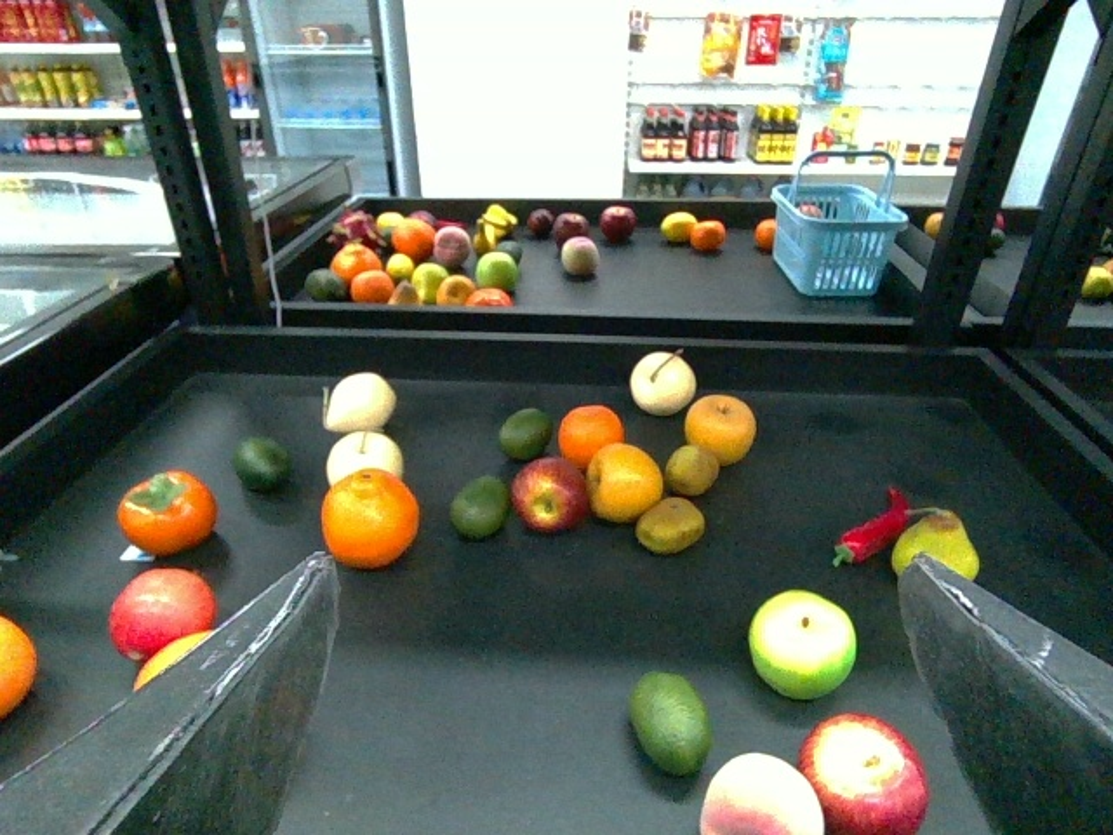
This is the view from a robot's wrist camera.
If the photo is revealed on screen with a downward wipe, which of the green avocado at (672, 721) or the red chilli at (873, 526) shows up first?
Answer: the red chilli
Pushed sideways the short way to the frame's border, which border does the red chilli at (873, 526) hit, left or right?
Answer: right
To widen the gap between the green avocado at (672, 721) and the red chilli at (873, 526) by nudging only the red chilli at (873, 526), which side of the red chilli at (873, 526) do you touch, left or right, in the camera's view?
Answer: left
